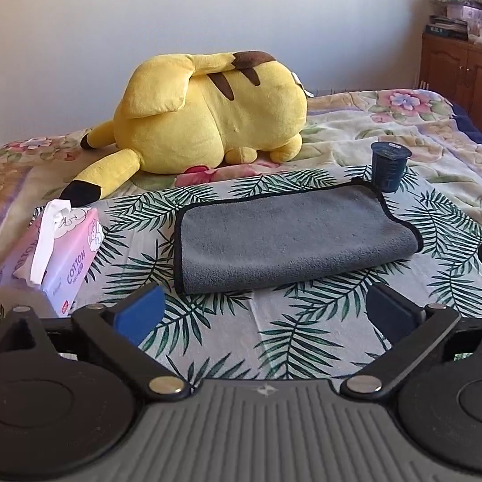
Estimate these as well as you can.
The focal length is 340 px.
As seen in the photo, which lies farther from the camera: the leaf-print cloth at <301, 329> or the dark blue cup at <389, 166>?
dark blue cup

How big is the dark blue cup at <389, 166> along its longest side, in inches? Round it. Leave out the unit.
3

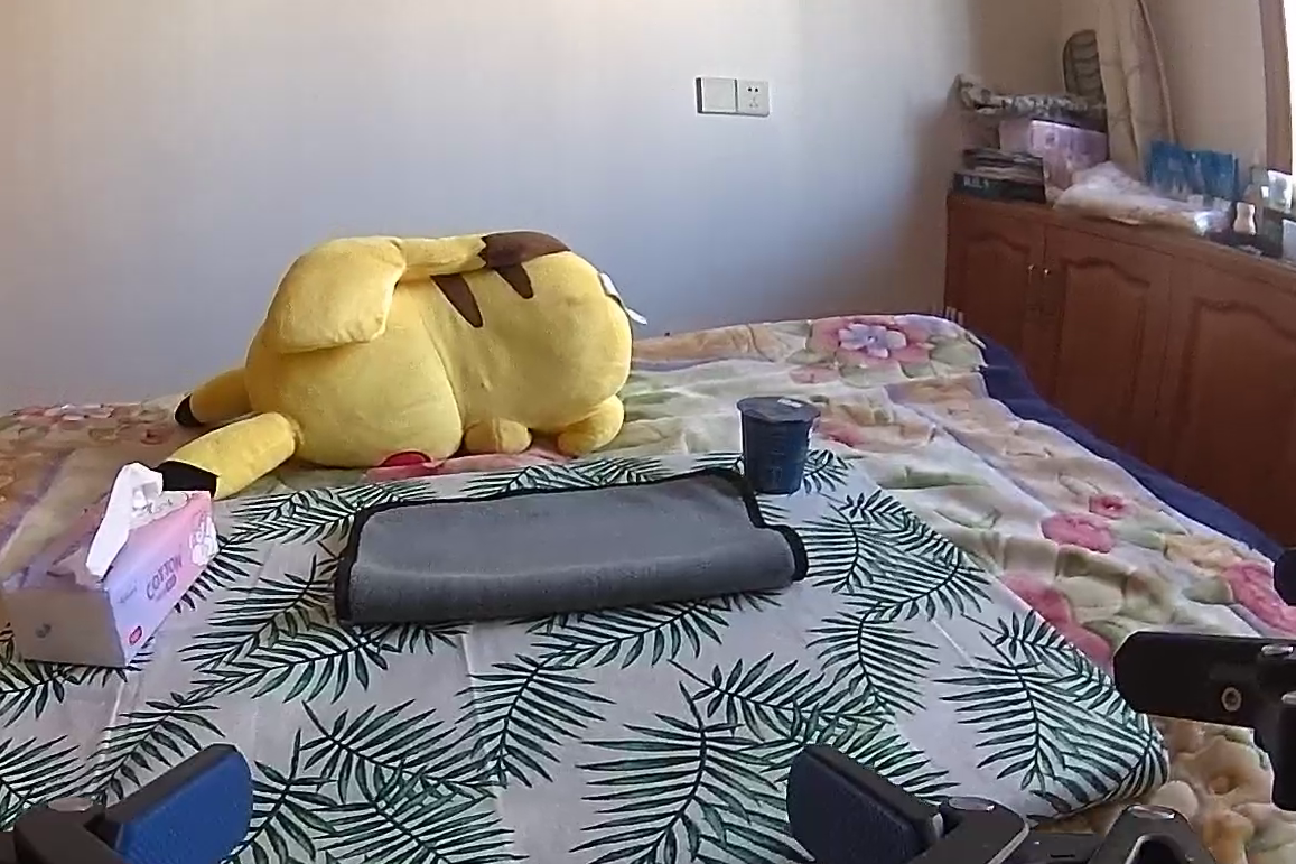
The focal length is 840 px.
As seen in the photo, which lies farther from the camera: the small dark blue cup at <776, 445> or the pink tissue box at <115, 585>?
small dark blue cup

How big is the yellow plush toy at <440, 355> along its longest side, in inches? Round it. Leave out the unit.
15

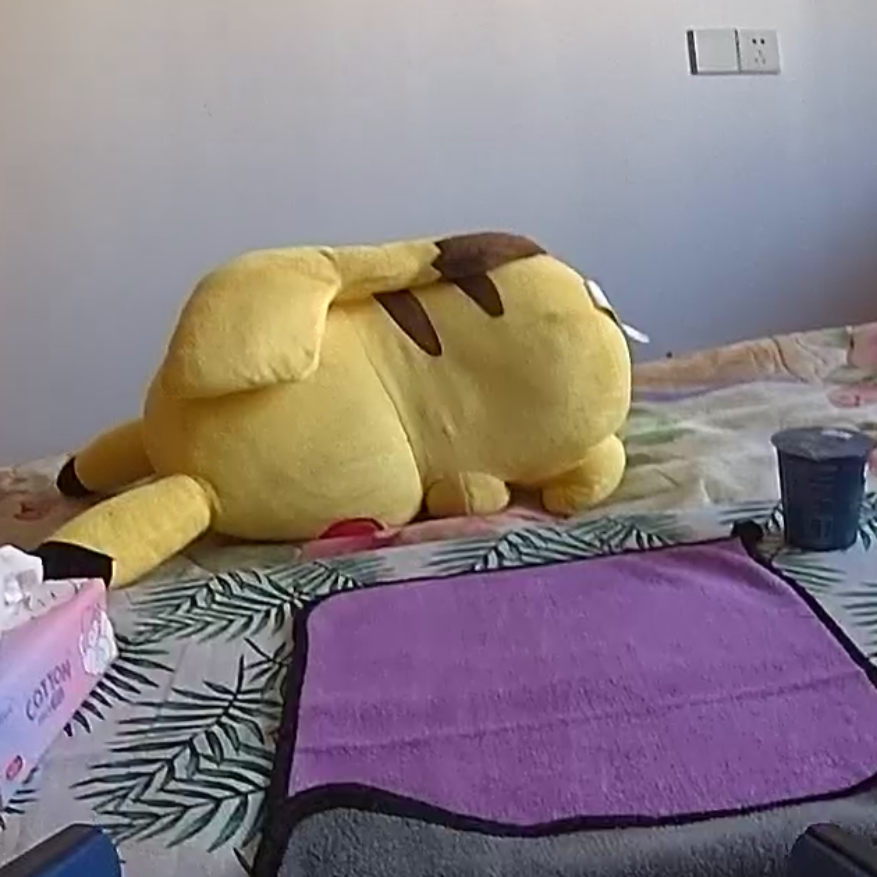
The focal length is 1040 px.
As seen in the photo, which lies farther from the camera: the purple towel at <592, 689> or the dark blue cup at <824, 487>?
dark blue cup

